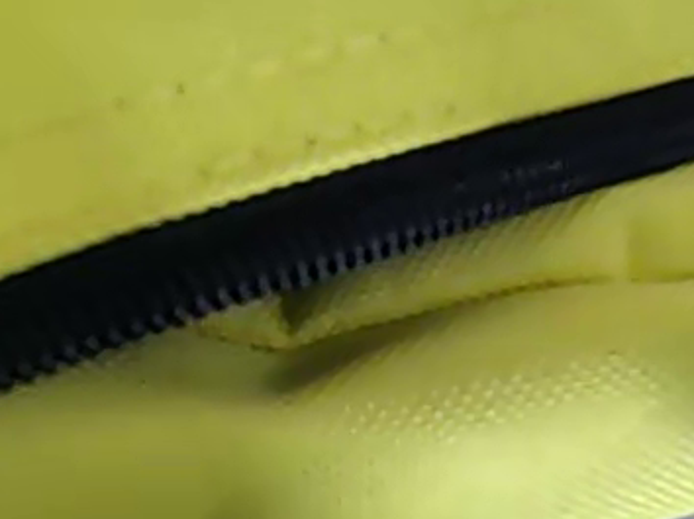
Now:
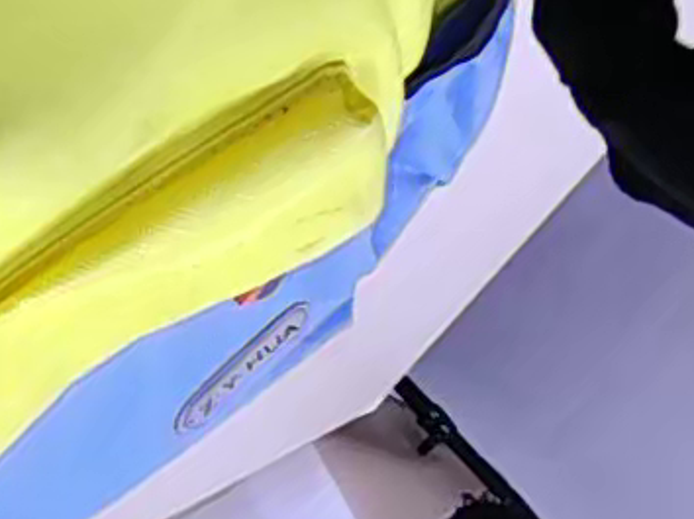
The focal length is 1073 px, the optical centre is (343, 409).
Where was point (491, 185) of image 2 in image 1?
hidden
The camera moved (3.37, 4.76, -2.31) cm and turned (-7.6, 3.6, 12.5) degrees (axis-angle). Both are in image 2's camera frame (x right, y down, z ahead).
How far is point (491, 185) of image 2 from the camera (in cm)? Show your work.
Same point in image 1: hidden, so can't triangulate
Depth by eye: about 63.2 cm
